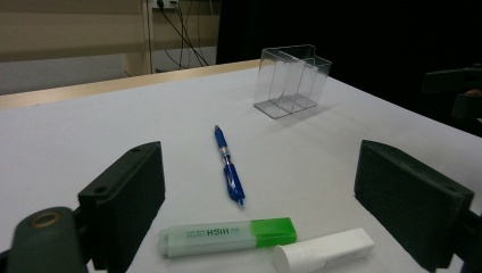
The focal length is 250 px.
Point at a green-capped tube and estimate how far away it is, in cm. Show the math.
Location: (205, 238)
Edges: (159, 242), (296, 232)
Apparent size = sqrt((296 - 159)**2 + (242 - 232)**2) = 137 px
Actual size ~ 12.1 cm
Distance from the camera = focal length * actual size / apparent size = 250 * 12.1 / 137 = 22.1 cm
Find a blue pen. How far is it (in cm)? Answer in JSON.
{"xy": [234, 189], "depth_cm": 26.8}
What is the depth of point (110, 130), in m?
0.336
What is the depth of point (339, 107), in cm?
49.7
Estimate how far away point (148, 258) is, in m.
0.201
